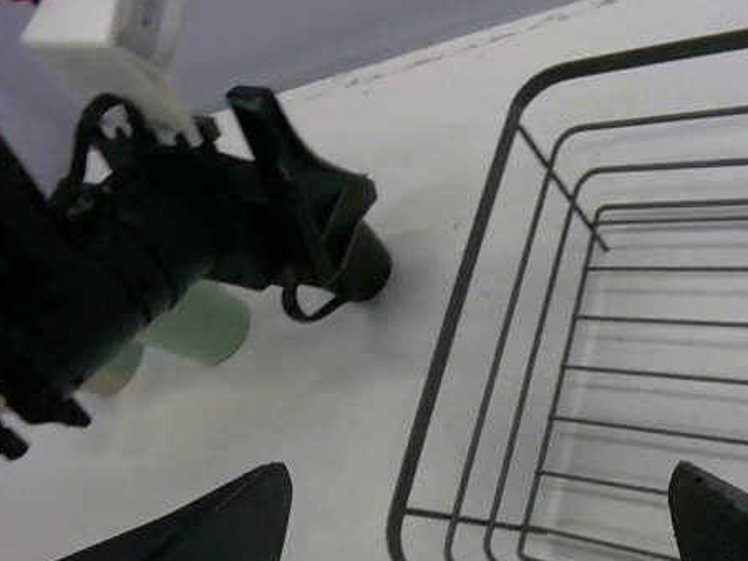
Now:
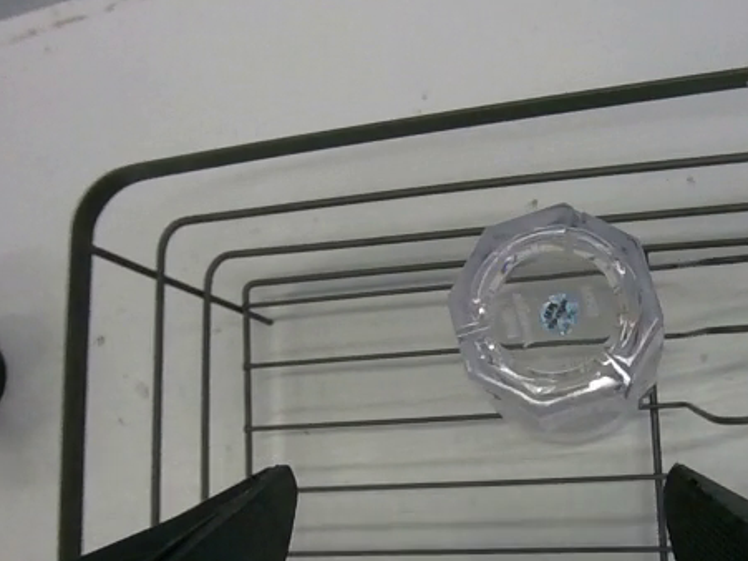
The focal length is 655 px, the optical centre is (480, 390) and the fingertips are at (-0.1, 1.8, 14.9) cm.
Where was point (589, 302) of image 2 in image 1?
out of view
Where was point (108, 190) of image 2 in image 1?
[542, 83]
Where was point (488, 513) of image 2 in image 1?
out of view
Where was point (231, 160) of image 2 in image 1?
[639, 62]
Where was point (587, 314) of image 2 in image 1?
out of view
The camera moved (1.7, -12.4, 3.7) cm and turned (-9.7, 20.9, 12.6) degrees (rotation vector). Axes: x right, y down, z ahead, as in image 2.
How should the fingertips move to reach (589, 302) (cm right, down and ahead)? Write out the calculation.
In image 1: out of view, so can't triangulate
Depth by eye ≈ 20.2 cm
Right of the camera = (x − centre x) × depth / focal length = (589 − 480) × 20.2 / 655 = 3.4 cm
Down from the camera = (y − centre y) × depth / focal length = (302 − 390) × 20.2 / 655 = -2.7 cm
From the fingertips = (right, down, depth) − fingertips = (3.4, -2.7, 20.2) − (-0.1, 1.8, 14.9) = (3.5, -4.5, 5.3) cm
Would closing now pinch that exact spot? no
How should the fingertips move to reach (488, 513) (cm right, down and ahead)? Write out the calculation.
In image 1: out of view, so can't triangulate
Depth by eye ≈ 31.2 cm
Right of the camera = (x − centre x) × depth / focal length = (488 − 480) × 31.2 / 655 = 0.4 cm
Down from the camera = (y − centre y) × depth / focal length = (513 − 390) × 31.2 / 655 = 5.9 cm
From the fingertips = (right, down, depth) − fingertips = (0.4, 5.9, 31.2) − (-0.1, 1.8, 14.9) = (0.5, 4.1, 16.3) cm
Would closing now pinch that exact spot? no
